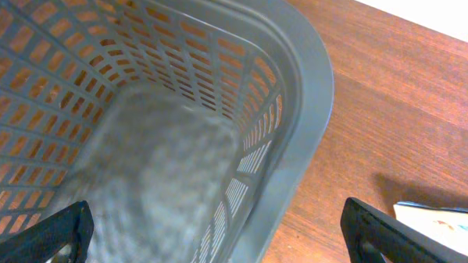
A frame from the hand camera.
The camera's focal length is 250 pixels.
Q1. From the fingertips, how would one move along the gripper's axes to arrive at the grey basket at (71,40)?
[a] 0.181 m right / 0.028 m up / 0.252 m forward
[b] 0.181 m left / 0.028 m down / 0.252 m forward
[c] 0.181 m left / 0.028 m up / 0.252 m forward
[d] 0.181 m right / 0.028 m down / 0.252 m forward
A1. c

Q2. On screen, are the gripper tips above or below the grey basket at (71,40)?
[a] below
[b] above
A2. a

